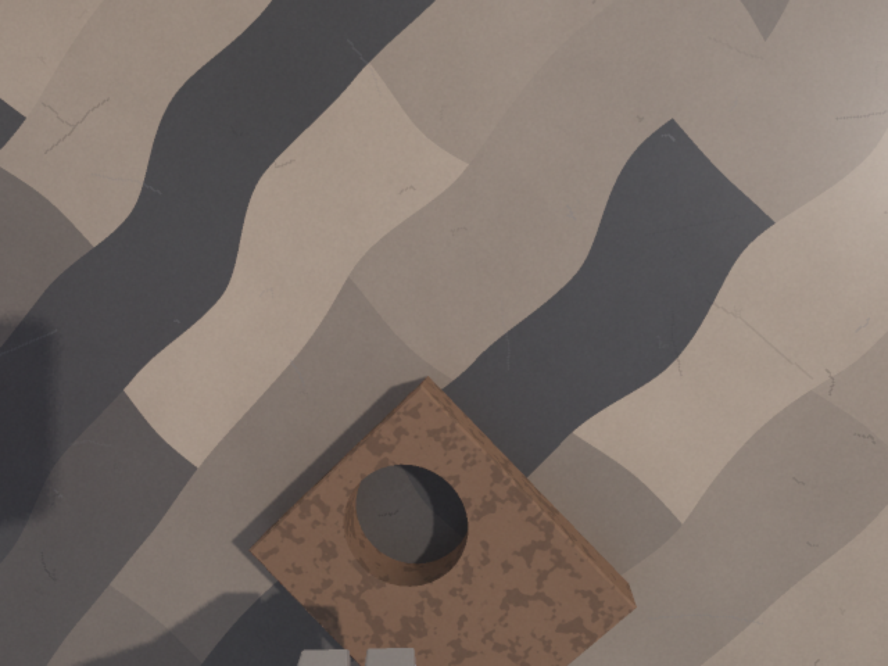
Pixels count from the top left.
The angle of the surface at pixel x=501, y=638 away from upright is 90°.
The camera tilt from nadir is 9°.
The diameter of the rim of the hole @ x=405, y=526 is 2.5 centimetres.
